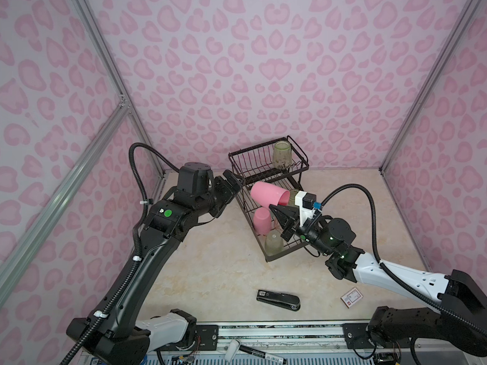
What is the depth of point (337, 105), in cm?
99.5
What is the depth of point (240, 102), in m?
0.984
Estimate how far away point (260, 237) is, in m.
0.949
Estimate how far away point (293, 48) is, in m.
0.834
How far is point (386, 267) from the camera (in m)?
0.523
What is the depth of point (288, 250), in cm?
89.3
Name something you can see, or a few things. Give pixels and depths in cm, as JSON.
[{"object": "yellow-green cup", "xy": [282, 149], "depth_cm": 91.2}, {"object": "small red white card", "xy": [353, 296], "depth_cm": 82.2}]
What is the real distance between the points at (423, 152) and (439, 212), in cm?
25.8
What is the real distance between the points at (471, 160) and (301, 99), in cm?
63.3
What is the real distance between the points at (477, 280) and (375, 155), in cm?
66.5
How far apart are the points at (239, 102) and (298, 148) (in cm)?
31.5
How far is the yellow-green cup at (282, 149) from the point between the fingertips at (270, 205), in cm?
31.7
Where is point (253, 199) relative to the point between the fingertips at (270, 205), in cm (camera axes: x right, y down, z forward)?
-5.1, -1.3, 5.4
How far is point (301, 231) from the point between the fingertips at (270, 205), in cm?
11.5
